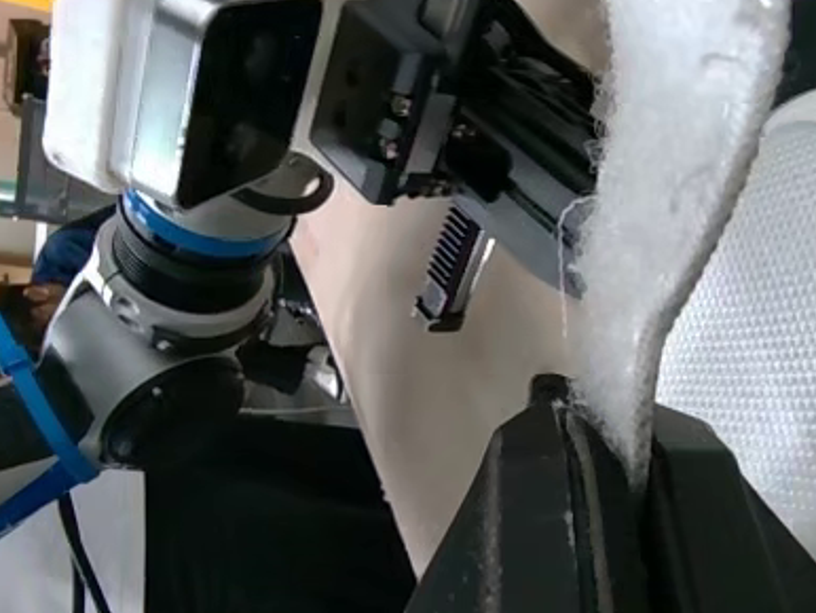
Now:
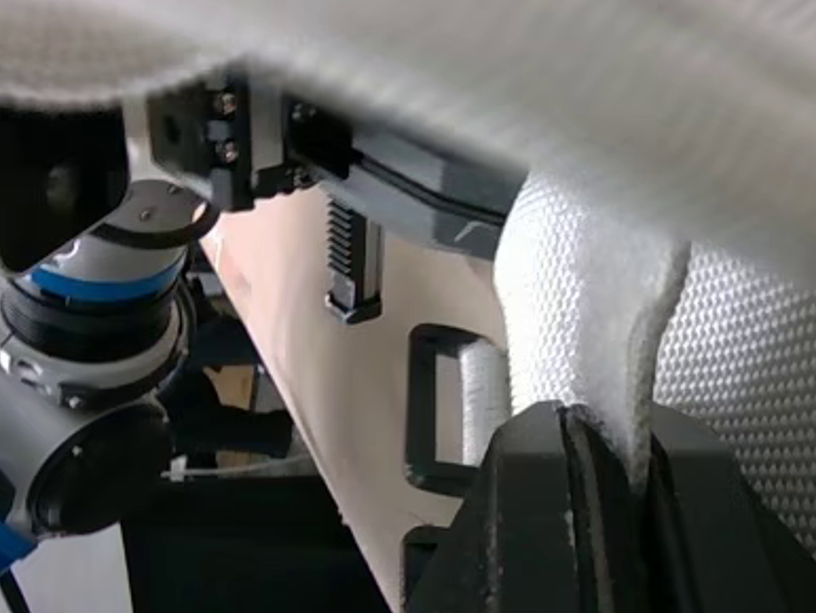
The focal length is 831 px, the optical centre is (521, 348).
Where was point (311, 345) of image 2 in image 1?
[377, 329]
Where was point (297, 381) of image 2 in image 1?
[354, 361]
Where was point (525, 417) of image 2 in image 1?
on the gripper
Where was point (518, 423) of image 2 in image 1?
on the gripper
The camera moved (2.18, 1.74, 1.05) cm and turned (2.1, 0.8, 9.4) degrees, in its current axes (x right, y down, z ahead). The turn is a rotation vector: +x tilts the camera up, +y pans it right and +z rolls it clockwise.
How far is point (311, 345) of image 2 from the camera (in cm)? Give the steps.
In image 1: (377, 329)
Lens distortion: small
Corrected for the turn = (377, 329) rotated by (-2.1, -0.8, -9.4) degrees = (366, 384)
Disparity in x = 366 - 311 = 55 px
Pixels from centre = 366 - 521 = -155 px
Depth = (focal length * move right - pixels from centre * move ahead) / disparity = (831 * 2.18 - (-155) * 1.05) / 55 = (1811.58 - (-162.75)) / 55 = 1974.33 / 55 = 35.9 cm
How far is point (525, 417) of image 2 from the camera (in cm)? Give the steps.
In image 1: it moves with the camera, so can't triangulate
Depth by eye: about 8.2 cm
